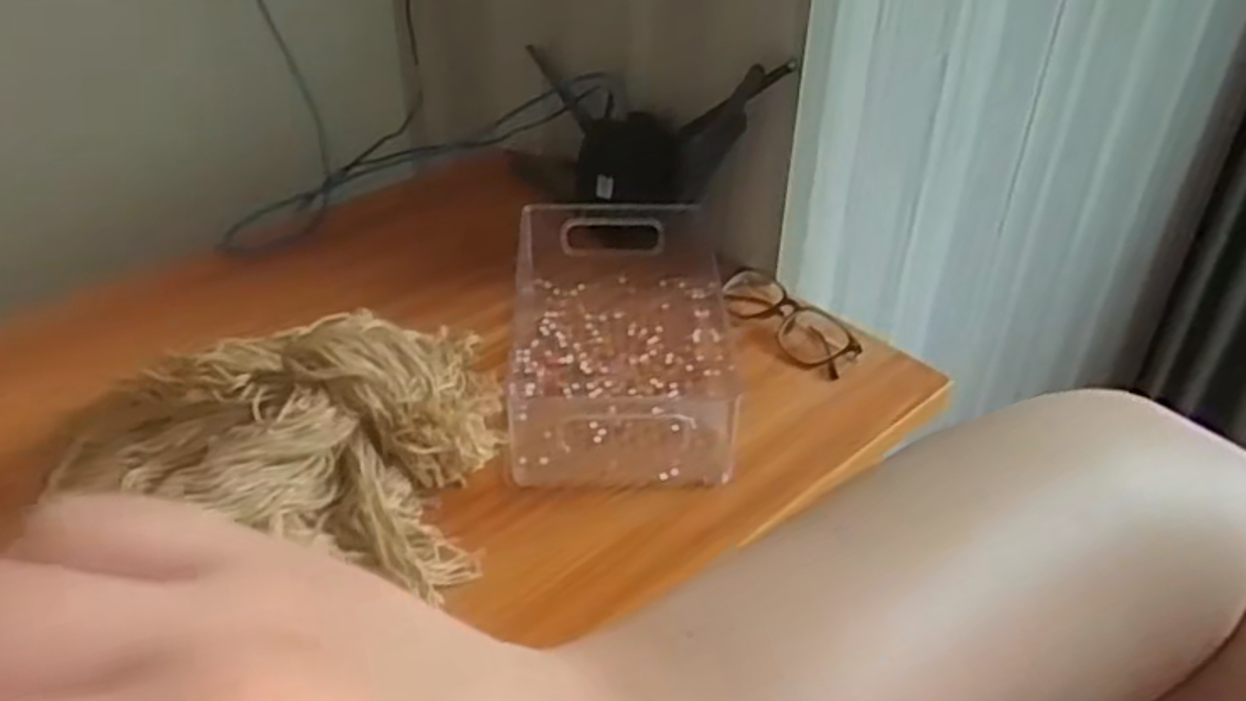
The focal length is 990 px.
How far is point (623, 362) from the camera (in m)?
0.72
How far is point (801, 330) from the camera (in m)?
0.80
